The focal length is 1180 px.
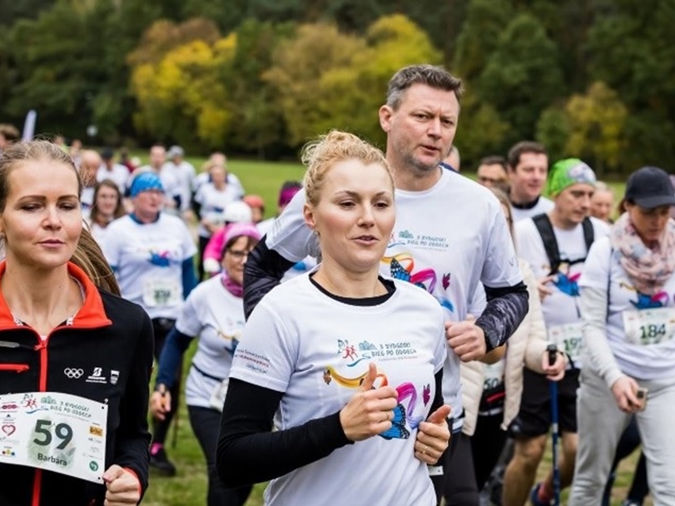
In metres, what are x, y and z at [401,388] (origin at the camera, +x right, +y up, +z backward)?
(0.18, -0.37, -3.26)

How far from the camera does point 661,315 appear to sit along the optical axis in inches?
247

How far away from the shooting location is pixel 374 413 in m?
3.00

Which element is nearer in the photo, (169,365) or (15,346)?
(15,346)

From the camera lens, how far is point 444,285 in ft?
14.9

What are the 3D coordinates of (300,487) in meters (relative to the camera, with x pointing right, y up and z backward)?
(-0.10, -0.66, -3.31)

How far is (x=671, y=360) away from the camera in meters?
6.27

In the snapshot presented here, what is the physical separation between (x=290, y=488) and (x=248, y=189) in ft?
138

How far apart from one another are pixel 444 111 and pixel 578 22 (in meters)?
74.9

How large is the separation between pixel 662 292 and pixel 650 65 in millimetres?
61149

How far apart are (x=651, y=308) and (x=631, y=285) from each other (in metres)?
0.16

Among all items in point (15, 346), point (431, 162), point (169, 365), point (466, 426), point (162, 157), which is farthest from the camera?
point (162, 157)

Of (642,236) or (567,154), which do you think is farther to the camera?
(567,154)

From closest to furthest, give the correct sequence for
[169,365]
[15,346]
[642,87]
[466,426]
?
1. [15,346]
2. [466,426]
3. [169,365]
4. [642,87]

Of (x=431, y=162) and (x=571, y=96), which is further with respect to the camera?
(x=571, y=96)

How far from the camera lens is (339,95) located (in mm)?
78086

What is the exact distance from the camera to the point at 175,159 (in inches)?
926

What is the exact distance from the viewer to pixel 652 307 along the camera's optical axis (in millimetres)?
6285

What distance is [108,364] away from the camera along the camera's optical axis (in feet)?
10.8

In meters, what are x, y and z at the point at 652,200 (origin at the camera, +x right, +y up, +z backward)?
(1.60, 0.26, -6.02)

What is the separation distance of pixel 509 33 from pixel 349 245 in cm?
6992

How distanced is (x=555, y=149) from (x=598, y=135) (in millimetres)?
2480

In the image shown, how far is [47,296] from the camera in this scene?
3.30 metres
